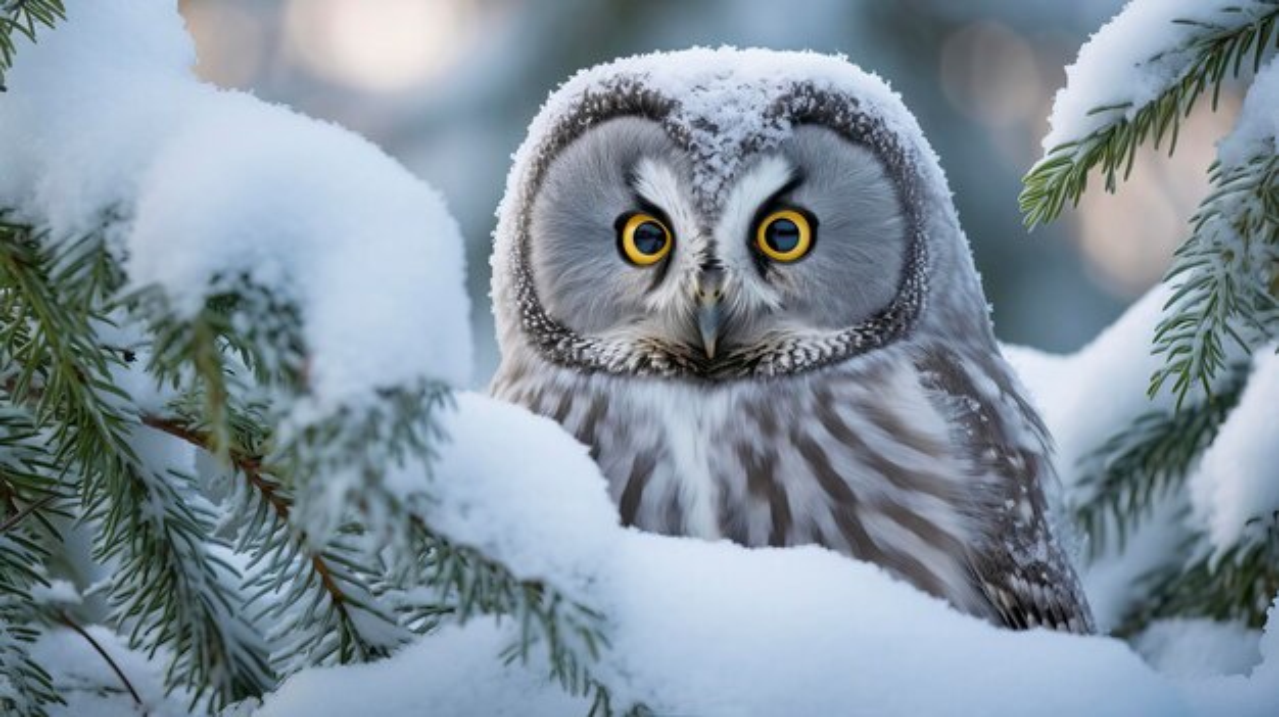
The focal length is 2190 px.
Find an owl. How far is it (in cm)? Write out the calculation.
Position in the image: (773, 323)
Endpoints: (548, 103), (1092, 630)
Apparent size = √((1092 − 548)² + (630 − 103)²) = 757 px
True size ≈ 23.0 cm
Depth = focal length × true size / apparent size = 2190 × 23.0 / 757 = 66.5 cm
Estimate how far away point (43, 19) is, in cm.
49.2
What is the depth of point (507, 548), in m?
0.45
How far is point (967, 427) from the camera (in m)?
0.64
